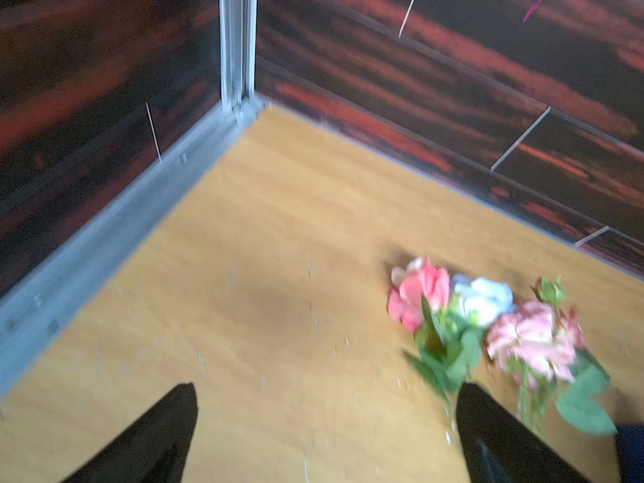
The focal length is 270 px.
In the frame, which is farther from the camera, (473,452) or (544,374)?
(544,374)

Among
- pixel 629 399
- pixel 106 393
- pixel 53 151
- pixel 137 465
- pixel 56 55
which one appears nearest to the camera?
pixel 137 465

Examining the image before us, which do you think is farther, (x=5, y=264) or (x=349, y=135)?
(x=349, y=135)

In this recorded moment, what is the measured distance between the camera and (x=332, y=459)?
230 millimetres

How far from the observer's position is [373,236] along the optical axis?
378 mm

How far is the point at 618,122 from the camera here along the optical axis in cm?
36.2

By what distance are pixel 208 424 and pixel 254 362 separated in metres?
0.056

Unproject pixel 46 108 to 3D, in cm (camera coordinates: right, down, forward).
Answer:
(-24.9, -11.2, 24.3)

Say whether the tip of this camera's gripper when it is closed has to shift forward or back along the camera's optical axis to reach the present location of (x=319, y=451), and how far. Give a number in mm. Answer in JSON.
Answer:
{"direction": "forward", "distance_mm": 136}

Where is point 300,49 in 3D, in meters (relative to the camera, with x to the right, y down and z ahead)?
(-0.034, -0.286, 0.433)

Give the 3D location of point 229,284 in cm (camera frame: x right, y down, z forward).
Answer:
(-9.9, 4.4, 28.8)

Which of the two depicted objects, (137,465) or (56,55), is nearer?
(137,465)

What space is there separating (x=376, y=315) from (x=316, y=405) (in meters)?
0.112

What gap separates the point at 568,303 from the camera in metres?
0.407

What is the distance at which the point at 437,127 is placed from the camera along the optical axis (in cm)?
44.7

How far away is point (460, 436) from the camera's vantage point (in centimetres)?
7.5

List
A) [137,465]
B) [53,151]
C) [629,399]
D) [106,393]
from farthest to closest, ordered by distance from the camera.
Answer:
1. [629,399]
2. [53,151]
3. [106,393]
4. [137,465]

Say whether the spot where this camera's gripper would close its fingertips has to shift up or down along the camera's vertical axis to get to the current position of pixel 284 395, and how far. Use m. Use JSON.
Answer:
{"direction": "down", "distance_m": 0.080}

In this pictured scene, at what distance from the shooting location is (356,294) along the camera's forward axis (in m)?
0.322

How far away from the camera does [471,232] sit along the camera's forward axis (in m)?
0.433

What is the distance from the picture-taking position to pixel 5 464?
182 mm

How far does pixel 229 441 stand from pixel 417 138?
1.552 feet

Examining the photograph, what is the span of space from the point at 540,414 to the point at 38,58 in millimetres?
580

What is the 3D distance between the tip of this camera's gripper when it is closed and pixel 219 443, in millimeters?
178

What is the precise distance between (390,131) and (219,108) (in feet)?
1.020

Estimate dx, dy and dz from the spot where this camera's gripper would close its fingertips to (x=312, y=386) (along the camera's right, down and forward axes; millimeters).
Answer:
(-8, 77, 161)

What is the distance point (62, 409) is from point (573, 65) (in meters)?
0.617
